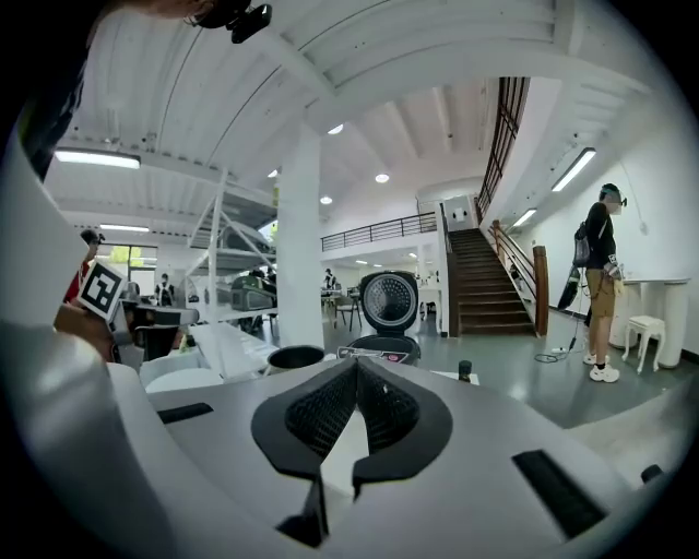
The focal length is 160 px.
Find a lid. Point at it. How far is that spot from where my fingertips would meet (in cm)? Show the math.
Where the fingertips would meet: pixel (347, 355), depth ≈ 10.7 cm
Lid: pixel (389, 294), depth ≈ 71.1 cm
Ahead = object depth − fingertip depth = 71.1 − 10.7 = 60.4 cm
Right of the fingertips ≈ 14.5 cm
Down from the fingertips ≈ 1.9 cm
Total distance = √(ahead² + right² + down²) = √(60.4² + 14.5² + 1.9²) = 62.1 cm
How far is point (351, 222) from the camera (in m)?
7.15
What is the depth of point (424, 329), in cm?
282.7
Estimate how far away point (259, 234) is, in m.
1.18
